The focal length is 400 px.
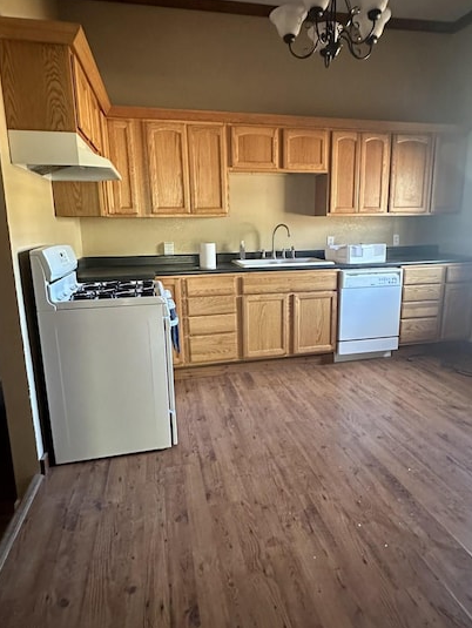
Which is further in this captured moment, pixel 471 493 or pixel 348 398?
pixel 348 398

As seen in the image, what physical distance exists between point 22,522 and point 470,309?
4.12m

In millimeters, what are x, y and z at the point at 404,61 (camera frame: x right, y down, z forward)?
(1748, -2607, 4054)

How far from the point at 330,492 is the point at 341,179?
9.55ft

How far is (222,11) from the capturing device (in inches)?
144

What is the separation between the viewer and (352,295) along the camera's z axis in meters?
3.73

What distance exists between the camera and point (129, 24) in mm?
3599

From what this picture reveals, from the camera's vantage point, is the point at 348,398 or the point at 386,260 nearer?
the point at 348,398

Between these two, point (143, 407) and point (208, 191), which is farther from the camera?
point (208, 191)

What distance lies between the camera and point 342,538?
5.64ft

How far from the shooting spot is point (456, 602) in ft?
4.59

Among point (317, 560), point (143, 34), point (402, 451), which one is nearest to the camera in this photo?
point (317, 560)

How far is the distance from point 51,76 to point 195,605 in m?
2.40

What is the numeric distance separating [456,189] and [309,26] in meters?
2.54

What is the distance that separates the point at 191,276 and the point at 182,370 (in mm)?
842

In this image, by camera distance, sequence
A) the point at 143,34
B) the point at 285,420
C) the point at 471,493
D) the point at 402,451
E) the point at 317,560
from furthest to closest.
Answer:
the point at 143,34
the point at 285,420
the point at 402,451
the point at 471,493
the point at 317,560

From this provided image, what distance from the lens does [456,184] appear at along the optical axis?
4.08m

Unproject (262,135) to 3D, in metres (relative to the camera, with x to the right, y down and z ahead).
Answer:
(0.25, -1.62, 3.64)

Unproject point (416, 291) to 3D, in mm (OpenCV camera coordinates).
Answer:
(1793, -222, 3908)

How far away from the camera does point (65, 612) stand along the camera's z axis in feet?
4.80

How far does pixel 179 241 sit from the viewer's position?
3993 millimetres

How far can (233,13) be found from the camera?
369 centimetres

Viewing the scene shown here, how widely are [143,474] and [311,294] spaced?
2.16 metres
